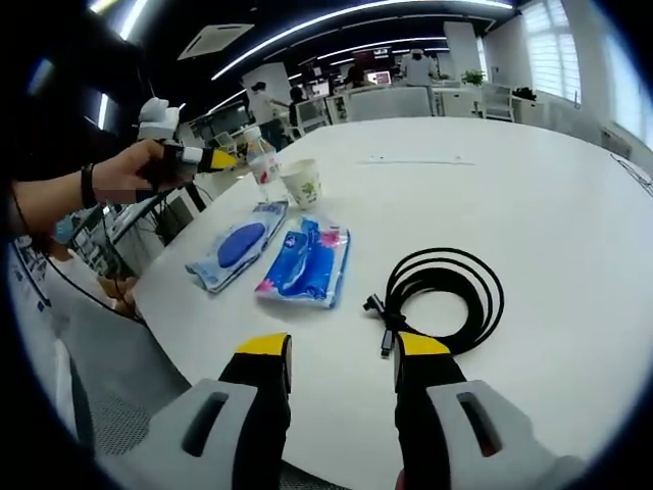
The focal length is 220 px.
Prompt: Estimate the width of the paper cup: is it above 0.03 m?
A. No B. Yes
Response: B. Yes

Prompt: Relative to the small blue tissue pack located at <237, 249>, where is the paper cup located at <300, 176> along the camera's left/right, up/down and forward/back axes?
A. left 0.11 m, down 0.13 m and forward 0.01 m B. left 0.11 m, up 0.13 m and forward 0.01 m C. right 0.11 m, up 0.13 m and forward 0.01 m D. right 0.11 m, down 0.13 m and forward 0.01 m
Response: C. right 0.11 m, up 0.13 m and forward 0.01 m

